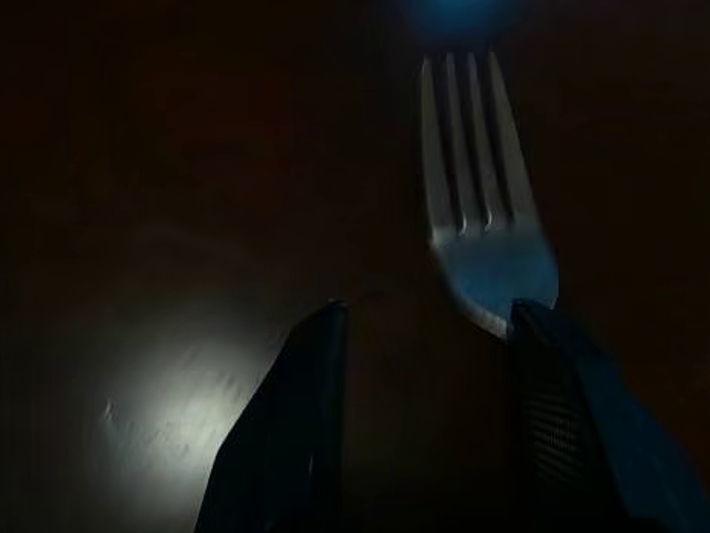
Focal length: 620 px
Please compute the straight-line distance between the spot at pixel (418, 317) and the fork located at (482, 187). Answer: 3.0 centimetres
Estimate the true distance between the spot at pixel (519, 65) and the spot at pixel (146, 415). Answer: 10.9 centimetres
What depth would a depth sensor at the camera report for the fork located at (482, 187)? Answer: 12.3 centimetres
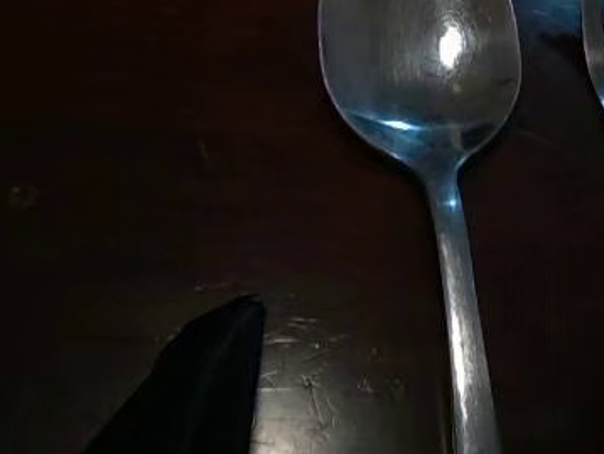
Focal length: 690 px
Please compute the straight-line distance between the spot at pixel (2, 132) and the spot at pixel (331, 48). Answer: 6.2 centimetres
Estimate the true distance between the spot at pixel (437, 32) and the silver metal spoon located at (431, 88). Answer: 1.2 centimetres
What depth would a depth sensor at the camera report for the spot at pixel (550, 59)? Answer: 13.9 centimetres
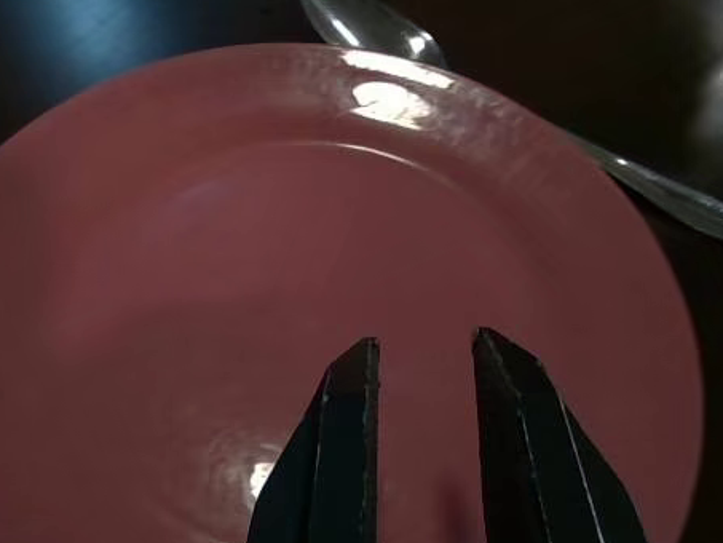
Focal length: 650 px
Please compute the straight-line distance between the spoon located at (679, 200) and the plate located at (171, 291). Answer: 17.5 centimetres
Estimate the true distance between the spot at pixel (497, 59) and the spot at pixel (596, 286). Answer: 11.9 centimetres
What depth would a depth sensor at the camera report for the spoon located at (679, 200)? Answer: 22.7 centimetres
